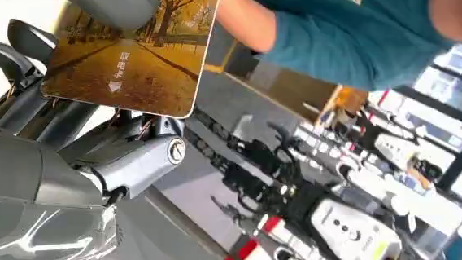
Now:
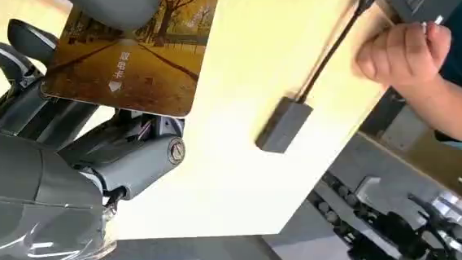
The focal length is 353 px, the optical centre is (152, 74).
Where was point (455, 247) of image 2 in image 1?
[300, 158]
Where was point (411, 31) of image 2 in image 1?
out of view
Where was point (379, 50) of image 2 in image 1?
out of view
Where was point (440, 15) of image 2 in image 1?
out of view
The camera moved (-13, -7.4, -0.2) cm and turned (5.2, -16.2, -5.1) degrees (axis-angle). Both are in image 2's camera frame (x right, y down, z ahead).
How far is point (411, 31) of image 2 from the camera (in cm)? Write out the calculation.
Same point in image 1: out of view, so can't triangulate
Depth by eye ≈ 41.5 cm
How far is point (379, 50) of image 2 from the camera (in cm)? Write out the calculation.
Same point in image 1: out of view, so can't triangulate
Depth by eye ≈ 42.9 cm
